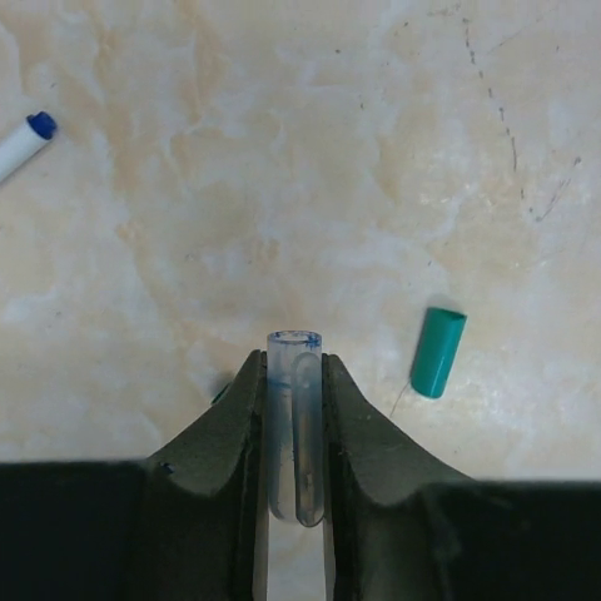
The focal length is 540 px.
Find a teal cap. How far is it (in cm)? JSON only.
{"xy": [446, 322], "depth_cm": 18.2}
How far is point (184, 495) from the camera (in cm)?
4.2
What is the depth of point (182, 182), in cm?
18.7
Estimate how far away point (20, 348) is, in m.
0.210
